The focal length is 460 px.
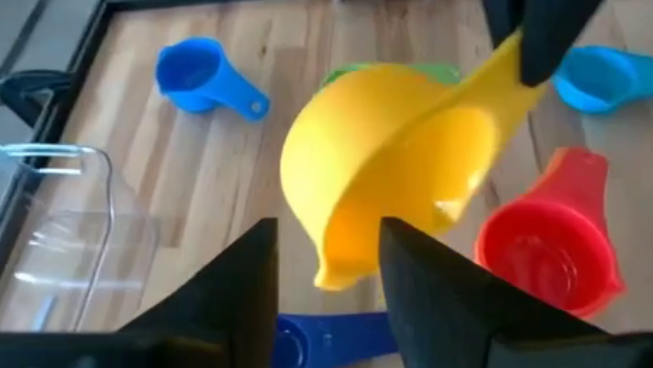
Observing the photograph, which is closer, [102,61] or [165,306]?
[165,306]

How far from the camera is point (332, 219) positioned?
0.14 metres

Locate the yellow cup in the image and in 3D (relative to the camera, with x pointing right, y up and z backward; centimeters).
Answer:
[405, 171], at (2.7, 0.5, -16.3)

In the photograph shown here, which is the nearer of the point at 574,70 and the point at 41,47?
the point at 574,70

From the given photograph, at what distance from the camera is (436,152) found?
163mm

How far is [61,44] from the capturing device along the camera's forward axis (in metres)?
2.06

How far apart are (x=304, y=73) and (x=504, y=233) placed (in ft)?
0.88

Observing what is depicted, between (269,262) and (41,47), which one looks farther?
(41,47)

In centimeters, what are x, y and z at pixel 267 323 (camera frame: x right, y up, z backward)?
(-1.1, -2.5, -8.4)

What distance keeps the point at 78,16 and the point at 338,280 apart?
8.216ft

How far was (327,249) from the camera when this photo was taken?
0.14 metres

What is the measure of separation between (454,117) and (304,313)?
266 mm

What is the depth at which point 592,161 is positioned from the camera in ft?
1.14

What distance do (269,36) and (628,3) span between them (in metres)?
0.38

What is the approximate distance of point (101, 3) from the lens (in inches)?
23.52

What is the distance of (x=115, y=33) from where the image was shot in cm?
58.7

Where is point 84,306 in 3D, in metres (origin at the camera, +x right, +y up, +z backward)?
(-0.221, -0.111, -0.407)

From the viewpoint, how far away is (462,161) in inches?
6.45
